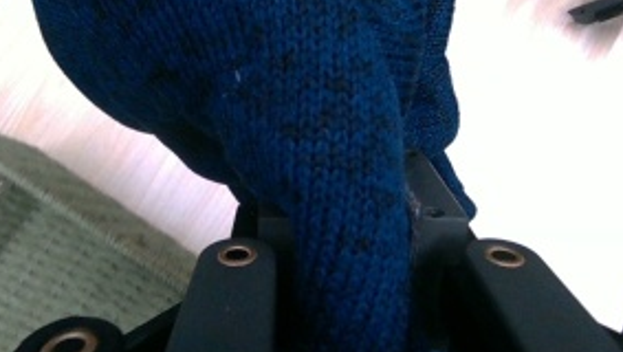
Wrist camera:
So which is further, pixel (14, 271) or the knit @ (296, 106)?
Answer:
pixel (14, 271)
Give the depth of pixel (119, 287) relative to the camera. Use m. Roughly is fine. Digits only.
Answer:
0.37
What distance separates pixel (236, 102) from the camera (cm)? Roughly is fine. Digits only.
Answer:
9
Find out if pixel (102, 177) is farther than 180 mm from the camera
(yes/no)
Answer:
Yes.
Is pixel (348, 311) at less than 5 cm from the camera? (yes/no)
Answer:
No.
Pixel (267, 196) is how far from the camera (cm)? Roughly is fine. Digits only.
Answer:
9
